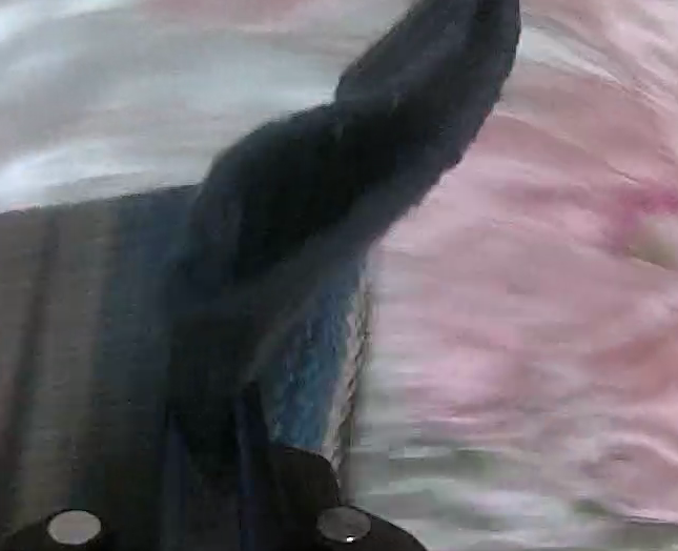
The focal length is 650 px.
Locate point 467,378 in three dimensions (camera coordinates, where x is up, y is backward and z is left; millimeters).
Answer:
(-34, -214, -44)

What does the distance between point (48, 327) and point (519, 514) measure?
0.17m

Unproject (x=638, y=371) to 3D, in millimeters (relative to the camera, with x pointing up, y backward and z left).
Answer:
(-36, -219, -112)

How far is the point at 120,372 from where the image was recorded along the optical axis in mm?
207

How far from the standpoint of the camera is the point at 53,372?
20.6 centimetres

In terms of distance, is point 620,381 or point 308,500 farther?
point 620,381

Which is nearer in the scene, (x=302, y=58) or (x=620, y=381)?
(x=620, y=381)

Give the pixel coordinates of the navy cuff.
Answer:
(373, 131)

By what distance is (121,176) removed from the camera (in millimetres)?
244

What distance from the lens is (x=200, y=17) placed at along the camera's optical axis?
11.17 inches

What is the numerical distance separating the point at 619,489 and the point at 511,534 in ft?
0.14

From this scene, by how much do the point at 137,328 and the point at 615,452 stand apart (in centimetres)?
17.3

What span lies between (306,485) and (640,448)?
0.17m

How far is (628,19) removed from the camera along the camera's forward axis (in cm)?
29.6

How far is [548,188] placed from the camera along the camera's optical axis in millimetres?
247

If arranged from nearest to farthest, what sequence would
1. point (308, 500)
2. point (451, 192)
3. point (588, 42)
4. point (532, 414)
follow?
point (308, 500) → point (532, 414) → point (451, 192) → point (588, 42)

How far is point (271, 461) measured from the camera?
0.09m

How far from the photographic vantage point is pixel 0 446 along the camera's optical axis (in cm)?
19.4
